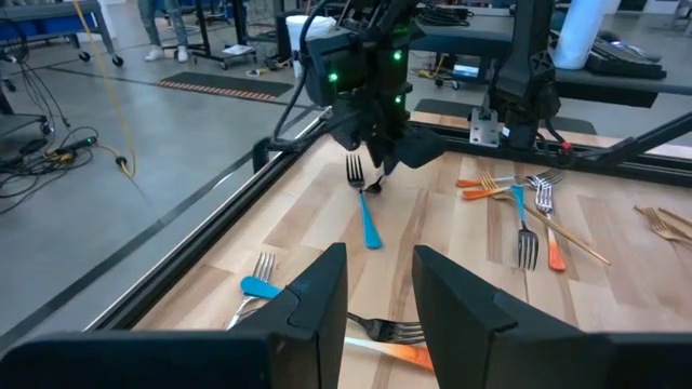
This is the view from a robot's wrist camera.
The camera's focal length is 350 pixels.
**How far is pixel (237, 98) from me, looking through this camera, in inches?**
131 in from the camera.

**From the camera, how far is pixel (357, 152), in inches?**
About 25 in.

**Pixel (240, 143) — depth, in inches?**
It's 102 in away.

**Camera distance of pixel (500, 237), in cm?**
45 cm or so.

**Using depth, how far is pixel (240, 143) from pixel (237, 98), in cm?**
About 95 cm.

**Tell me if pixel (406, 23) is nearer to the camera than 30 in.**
Yes.

